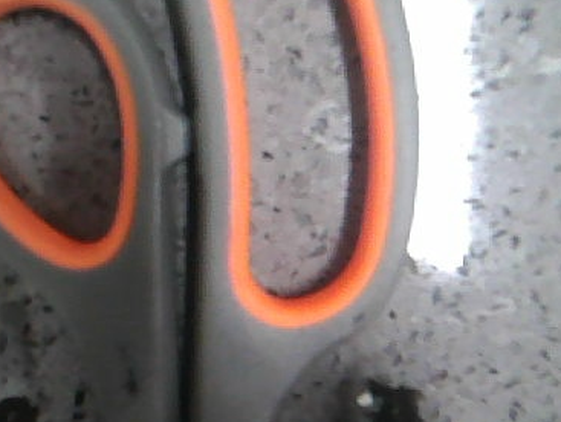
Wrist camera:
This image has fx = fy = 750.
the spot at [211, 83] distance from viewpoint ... 11 cm
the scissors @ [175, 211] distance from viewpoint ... 12 cm
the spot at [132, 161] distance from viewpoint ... 11 cm
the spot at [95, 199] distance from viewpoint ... 13 cm
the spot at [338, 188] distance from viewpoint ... 13 cm
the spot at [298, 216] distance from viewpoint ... 13 cm
